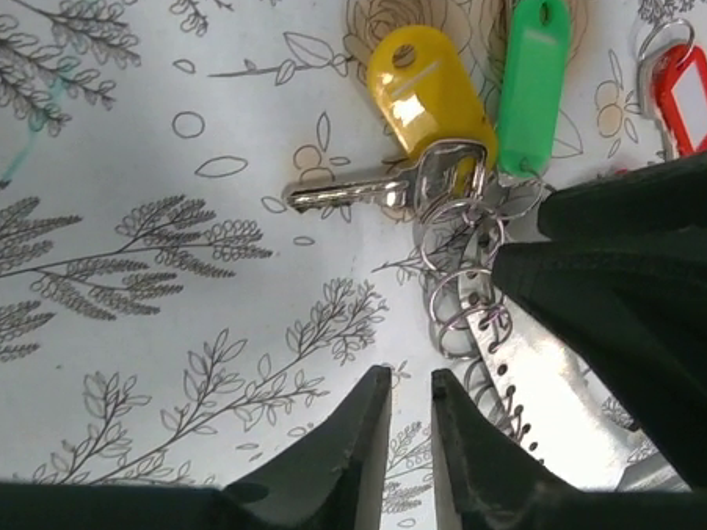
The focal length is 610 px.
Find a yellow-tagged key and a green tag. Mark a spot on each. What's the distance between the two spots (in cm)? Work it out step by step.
Yellow-tagged key: at (422, 91), depth ≈ 14.2 cm
Green tag: at (541, 21), depth ≈ 16.1 cm
Gap in the image plane ≈ 4.1 cm
Depth gap = 16.1 - 14.2 = 1.9 cm
Distance = √(gap in the image plane² + depth gap²) = √(4.1² + 1.9²) = 4.5 cm
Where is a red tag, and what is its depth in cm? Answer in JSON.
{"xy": [687, 96], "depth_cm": 19.7}
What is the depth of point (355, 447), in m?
0.094
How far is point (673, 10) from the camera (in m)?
0.186
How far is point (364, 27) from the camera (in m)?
0.141
